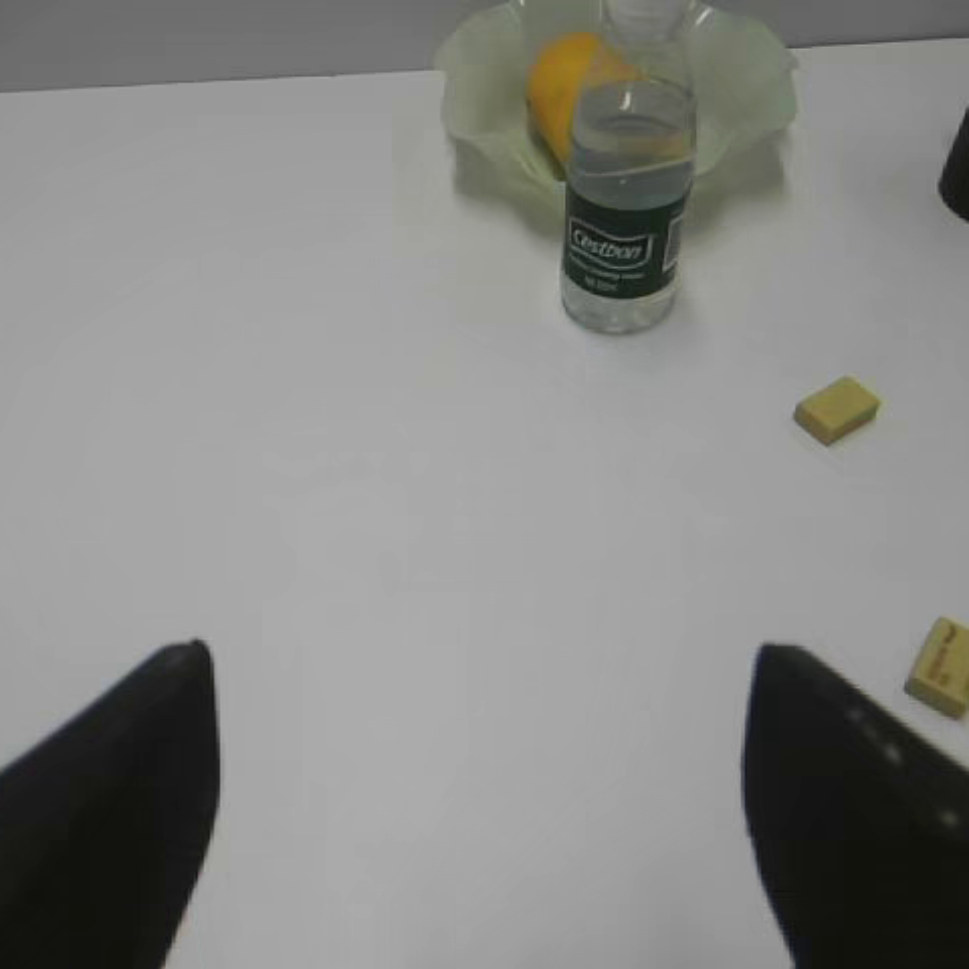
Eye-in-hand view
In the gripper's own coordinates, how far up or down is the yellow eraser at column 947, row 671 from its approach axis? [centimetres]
Move the gripper 13.4 centimetres down.
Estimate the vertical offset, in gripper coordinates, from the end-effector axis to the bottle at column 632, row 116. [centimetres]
It's 5.2 centimetres up.
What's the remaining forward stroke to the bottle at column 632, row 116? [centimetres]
That'd be 34.9 centimetres.
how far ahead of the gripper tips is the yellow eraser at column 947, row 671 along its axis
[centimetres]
21.1 centimetres from the fingertips.
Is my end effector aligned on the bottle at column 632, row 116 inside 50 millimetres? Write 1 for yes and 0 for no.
0
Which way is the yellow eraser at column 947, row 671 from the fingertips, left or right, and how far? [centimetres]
17.5 centimetres right, roughly.
